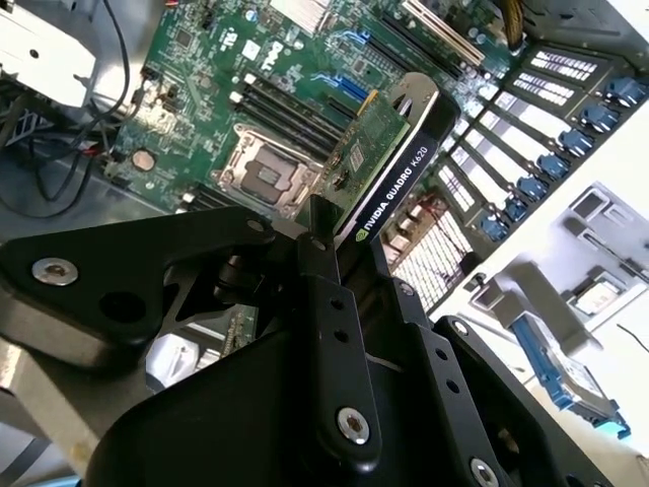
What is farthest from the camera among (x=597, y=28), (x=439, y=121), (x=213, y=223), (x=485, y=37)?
(x=485, y=37)

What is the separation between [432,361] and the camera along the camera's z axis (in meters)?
0.086

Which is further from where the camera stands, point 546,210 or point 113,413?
point 546,210

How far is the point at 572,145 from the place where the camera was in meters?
0.274

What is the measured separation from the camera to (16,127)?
34.0cm

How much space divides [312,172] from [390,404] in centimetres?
34.3

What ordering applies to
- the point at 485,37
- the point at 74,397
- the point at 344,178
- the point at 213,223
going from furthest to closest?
1. the point at 485,37
2. the point at 344,178
3. the point at 213,223
4. the point at 74,397

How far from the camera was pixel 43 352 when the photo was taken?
0.064 metres

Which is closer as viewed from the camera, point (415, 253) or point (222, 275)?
point (222, 275)

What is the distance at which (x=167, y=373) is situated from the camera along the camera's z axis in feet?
1.672

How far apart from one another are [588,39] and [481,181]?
0.119 meters

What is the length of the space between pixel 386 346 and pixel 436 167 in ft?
1.114

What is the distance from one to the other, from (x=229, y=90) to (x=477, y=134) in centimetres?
23.3

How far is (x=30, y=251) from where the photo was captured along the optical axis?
2.68 inches

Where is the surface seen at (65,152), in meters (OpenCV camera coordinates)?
(-0.254, -0.088, 0.390)

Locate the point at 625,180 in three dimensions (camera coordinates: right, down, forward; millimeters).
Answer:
(340, -70, 447)

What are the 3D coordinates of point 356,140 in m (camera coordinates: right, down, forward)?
(0.013, -0.039, 0.155)

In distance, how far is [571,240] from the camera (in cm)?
48.2

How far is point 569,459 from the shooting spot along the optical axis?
80 mm

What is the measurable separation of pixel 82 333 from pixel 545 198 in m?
0.291

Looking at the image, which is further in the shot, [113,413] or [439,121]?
[439,121]

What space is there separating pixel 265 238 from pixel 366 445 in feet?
0.193

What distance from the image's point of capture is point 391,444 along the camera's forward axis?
0.231ft
